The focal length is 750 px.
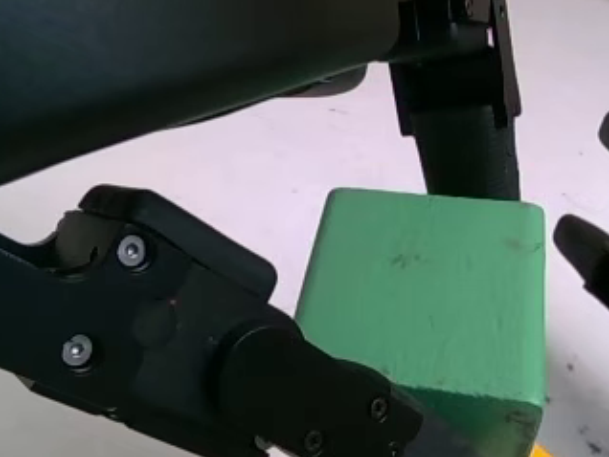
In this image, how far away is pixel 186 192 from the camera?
400mm

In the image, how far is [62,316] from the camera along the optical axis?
83mm

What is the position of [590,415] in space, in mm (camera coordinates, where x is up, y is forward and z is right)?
(-81, 318, 123)

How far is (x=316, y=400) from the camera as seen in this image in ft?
0.330

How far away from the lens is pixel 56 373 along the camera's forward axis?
83 mm

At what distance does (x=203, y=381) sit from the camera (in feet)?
0.310

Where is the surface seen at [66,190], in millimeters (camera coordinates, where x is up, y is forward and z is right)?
(19, 384, -120)

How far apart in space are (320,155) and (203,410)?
0.363 meters

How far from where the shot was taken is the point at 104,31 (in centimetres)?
5.7

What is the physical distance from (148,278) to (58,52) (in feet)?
0.125

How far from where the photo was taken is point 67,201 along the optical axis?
37.8cm

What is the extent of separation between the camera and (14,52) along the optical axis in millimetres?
53

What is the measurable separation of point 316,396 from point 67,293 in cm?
3.6

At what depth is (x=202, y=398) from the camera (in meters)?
0.095

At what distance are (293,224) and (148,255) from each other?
30.7 centimetres

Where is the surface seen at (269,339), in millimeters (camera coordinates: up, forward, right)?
(-14, 95, -4)
